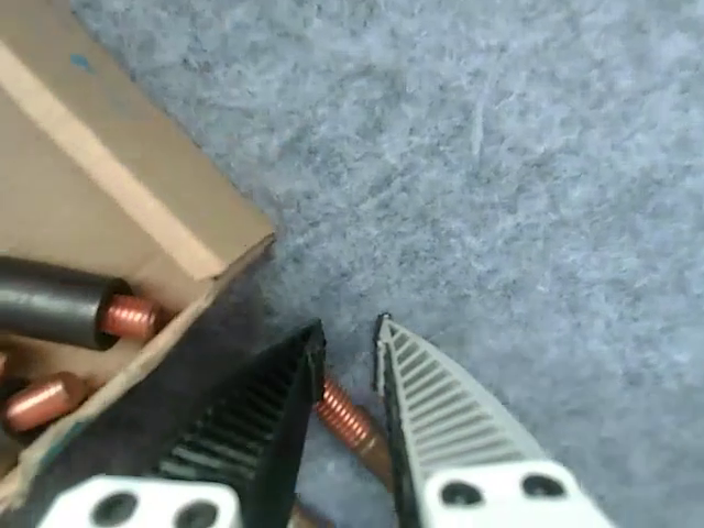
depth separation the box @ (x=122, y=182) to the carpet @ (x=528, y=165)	0.047 m
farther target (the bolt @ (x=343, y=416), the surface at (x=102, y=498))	The bolt @ (x=343, y=416)
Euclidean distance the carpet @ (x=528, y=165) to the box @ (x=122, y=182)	0.089 m
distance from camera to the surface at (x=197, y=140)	0.121 m
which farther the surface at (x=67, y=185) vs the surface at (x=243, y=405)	The surface at (x=67, y=185)
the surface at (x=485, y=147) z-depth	0.119 m
